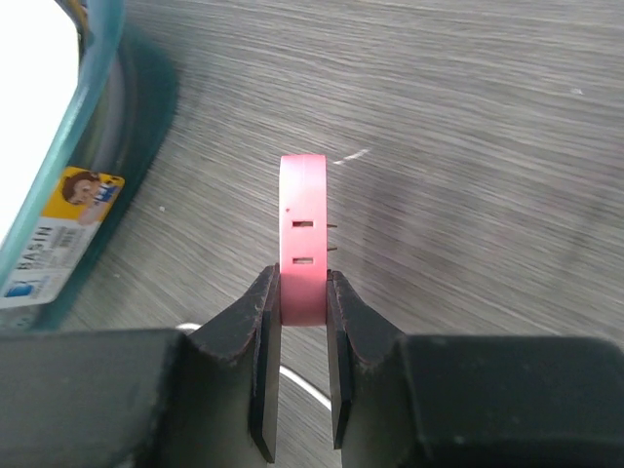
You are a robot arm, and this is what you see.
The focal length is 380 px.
the spot at (x=356, y=194) depth from viewpoint: 219 mm.
the spot at (x=266, y=131) depth from viewpoint: 254 mm.
the spot at (x=192, y=105) camera range: 291 mm.
the spot at (x=13, y=100) vs the spot at (x=169, y=451) nearer: The spot at (x=169, y=451).
farther one between the spot at (x=208, y=260) and the spot at (x=336, y=216): The spot at (x=208, y=260).
Euclidean distance the spot at (x=13, y=100) to the spot at (x=336, y=216): 249 mm.
the spot at (x=192, y=105) / the spot at (x=356, y=194) distance: 157 mm.
